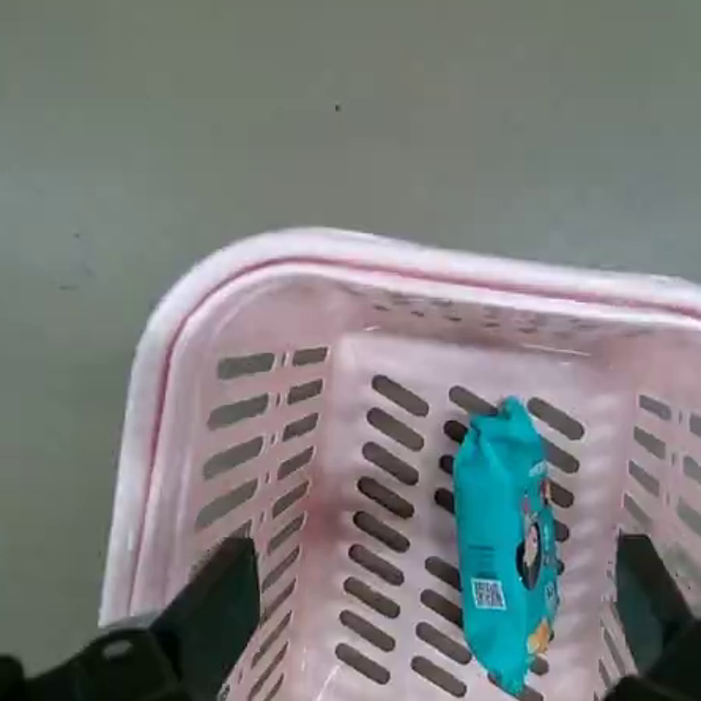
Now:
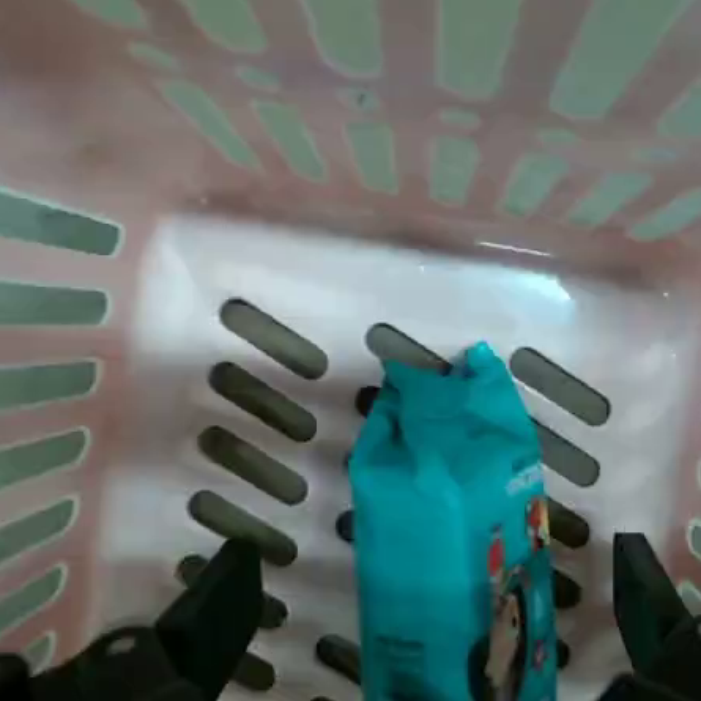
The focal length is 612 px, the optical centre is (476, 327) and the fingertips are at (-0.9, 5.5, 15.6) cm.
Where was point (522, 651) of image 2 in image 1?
[539, 556]
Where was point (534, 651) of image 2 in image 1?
[545, 557]
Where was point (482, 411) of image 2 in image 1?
[517, 436]
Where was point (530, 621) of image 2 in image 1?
[542, 541]
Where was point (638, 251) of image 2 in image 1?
[593, 349]
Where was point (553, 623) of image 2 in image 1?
[554, 545]
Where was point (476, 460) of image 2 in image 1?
[515, 460]
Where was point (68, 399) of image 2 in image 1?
[307, 433]
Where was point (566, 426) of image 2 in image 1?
[558, 439]
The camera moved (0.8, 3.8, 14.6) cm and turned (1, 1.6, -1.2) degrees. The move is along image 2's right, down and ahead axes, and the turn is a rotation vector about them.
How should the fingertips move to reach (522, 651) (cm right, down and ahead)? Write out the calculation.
In image 1: (539, 556)
Lens distortion: small
With the camera's turn undone = (539, 556) rotated by (-1, -1.6, 1.2) degrees = (517, 569)
Parallax in y = 569 - 651 = -82 px
Pixels from centre = 569 - 327 = 242 px
Depth = (focal length * move down - pixels from centre * move ahead) / parallax = (612 * 3.8 - 242 * 14.6) / (-82) = (2325.6 - 3533.2) / (-82) = -1207.6 / (-82) = 14.7 cm
Right of the camera = (x - centre x) * depth / focal length = (522 - 476) * 14.7 / 612 = 1.1 cm
Down from the camera = (y - centre y) * depth / focal length = (651 - 327) * 14.7 / 612 = 7.8 cm
From the fingertips = (right, down, depth) - fingertips = (1.1, 7.8, 14.7) - (-0.9, 5.5, 15.6) = (2.0, 2.3, -0.9) cm
Between the fingers? no
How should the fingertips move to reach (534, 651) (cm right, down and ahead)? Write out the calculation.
In image 1: (545, 557)
Lens distortion: small
With the camera's turn undone = (545, 557) rotated by (-1, -1.6, 1.2) degrees = (523, 570)
Parallax in y = 570 - 651 = -81 px
Pixels from centre = 570 - 327 = 243 px
Depth = (focal length * move down - pixels from centre * move ahead) / parallax = (612 * 3.8 - 243 * 14.6) / (-81) = (2325.6 - 3547.8) / (-81) = -1222.2 / (-81) = 15.1 cm
Right of the camera = (x - centre x) * depth / focal length = (534 - 476) * 15.1 / 612 = 1.4 cm
Down from the camera = (y - centre y) * depth / focal length = (651 - 327) * 15.1 / 612 = 8.0 cm
From the fingertips = (right, down, depth) - fingertips = (1.4, 8.0, 15.1) - (-0.9, 5.5, 15.6) = (2.3, 2.5, -0.5) cm
Between the fingers? no
